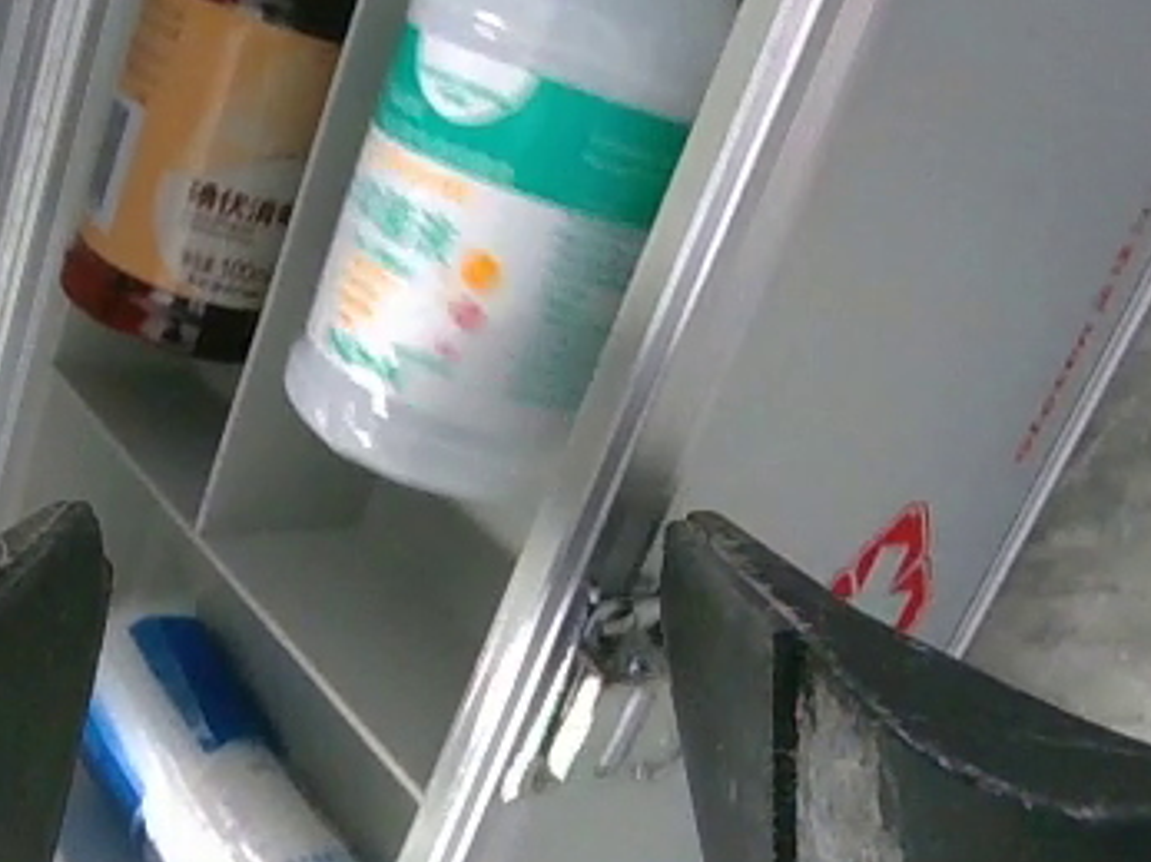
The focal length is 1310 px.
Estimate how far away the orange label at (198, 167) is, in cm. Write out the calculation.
True size ≈ 5.1 cm
Endpoints: (164, 286), (244, 12)
Size in pixels = √((244 − 164)² + (286 − 12)²) = 285 px
Depth = focal length × true size / size in pixels = 1310 × 5.1 / 285 = 23.4 cm
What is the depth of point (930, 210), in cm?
15.4
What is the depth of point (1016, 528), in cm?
22.2
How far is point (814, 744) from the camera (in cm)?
8.8
